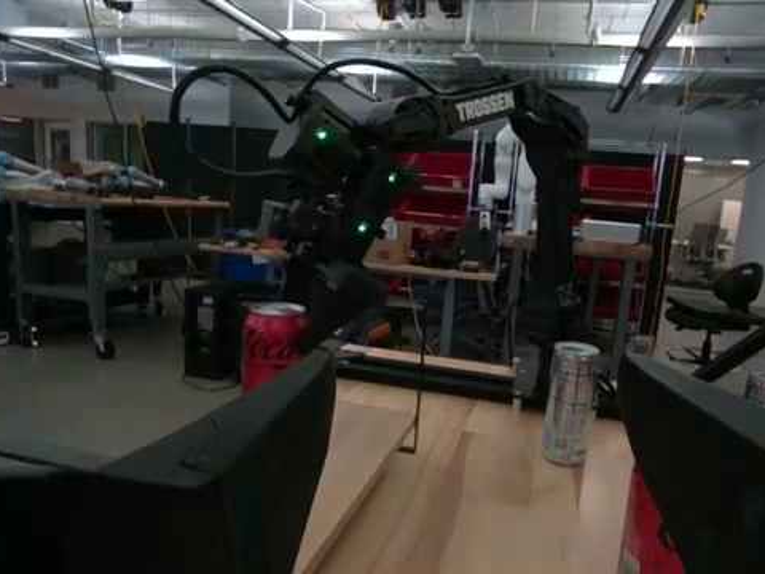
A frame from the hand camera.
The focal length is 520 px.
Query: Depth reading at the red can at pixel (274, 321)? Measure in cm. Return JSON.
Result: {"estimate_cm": 52.1}
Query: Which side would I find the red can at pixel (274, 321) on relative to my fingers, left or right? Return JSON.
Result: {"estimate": "left"}
